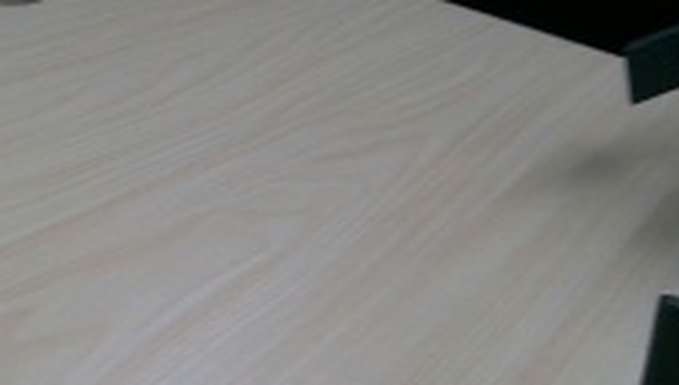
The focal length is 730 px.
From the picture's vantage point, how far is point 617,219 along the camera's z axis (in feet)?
1.053

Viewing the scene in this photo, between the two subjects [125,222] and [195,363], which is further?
[125,222]

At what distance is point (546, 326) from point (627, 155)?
15.9 centimetres

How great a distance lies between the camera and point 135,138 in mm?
319

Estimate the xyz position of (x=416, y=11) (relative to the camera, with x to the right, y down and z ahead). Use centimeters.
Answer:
(5.1, -12.5, 53.6)

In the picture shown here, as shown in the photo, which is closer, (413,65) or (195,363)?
(195,363)

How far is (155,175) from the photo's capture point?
0.294m

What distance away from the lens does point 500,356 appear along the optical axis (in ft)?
0.766

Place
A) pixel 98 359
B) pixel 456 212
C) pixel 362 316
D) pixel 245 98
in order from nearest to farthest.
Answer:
pixel 98 359
pixel 362 316
pixel 456 212
pixel 245 98

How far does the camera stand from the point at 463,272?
10.62 inches

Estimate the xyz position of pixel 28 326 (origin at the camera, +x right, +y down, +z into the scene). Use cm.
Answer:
(-9.5, 4.0, 20.9)

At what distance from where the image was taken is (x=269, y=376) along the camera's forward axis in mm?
209

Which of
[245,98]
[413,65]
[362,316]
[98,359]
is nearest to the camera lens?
[98,359]

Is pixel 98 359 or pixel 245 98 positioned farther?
pixel 245 98

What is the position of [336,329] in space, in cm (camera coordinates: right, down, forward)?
(-0.2, 4.4, 23.2)

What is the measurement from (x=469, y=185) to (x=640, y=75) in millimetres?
77

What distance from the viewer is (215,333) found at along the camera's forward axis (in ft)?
0.725

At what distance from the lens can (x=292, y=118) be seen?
0.360m

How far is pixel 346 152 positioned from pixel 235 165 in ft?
0.178

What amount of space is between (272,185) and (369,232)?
0.047 m

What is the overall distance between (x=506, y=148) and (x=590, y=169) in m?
0.039

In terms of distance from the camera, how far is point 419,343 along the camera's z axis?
0.233 m

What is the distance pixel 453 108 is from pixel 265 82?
9.9cm
